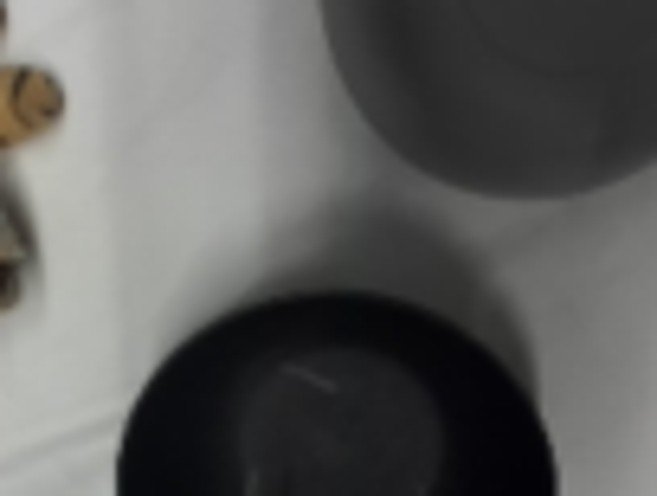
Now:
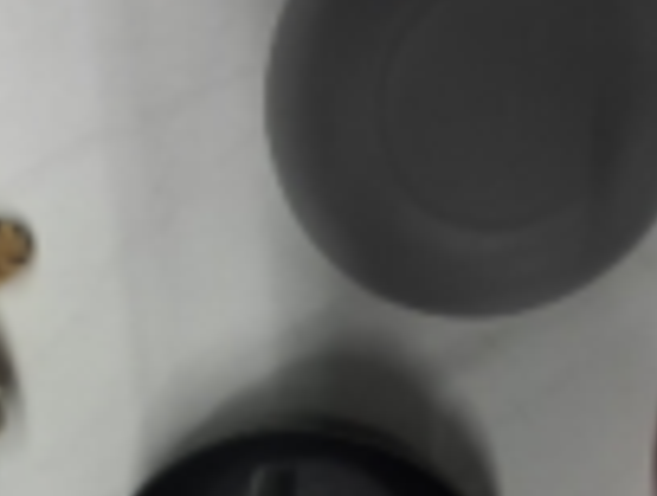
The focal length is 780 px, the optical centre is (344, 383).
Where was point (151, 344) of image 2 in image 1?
[182, 215]
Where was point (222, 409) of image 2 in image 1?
[253, 289]
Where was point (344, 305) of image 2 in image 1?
[389, 181]
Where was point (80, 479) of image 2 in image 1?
[100, 359]
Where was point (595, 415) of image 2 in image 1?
[644, 313]
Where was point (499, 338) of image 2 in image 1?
[549, 224]
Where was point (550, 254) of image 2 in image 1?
[620, 116]
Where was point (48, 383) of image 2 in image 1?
[72, 253]
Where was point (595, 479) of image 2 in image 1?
[638, 382]
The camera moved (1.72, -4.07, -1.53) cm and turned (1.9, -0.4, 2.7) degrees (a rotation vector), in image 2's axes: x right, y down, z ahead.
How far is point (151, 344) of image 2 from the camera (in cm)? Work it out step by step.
Same point in image 1: (182, 215)
Lens distortion: small
Without the rotation = (182, 215) rotated by (-1.9, 0.4, -2.7) degrees = (182, 250)
Parallax in y = 250 - 344 = -94 px
Pixels from centre = 250 - 383 = -133 px
Depth = (focal length * move down - pixels from centre * move ahead) / parallax = (780 * (-4.07) - (-133) * (-1.53)) / (-94) = (-3174.6 - 203.49) / (-94) = -3378.09 / (-94) = 35.9 cm
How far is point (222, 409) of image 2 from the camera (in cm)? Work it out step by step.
Same point in image 1: (253, 289)
Lens distortion: small
Without the rotation = (253, 289) rotated by (-1.9, 0.4, -2.7) degrees = (255, 319)
Parallax in y = 319 - 409 = -90 px
Pixels from centre = 319 - 383 = -64 px
Depth = (focal length * move down - pixels from centre * move ahead) / parallax = (780 * (-4.07) - (-64) * (-1.53)) / (-90) = (-3174.6 - 97.92) / (-90) = -3272.52 / (-90) = 36.4 cm
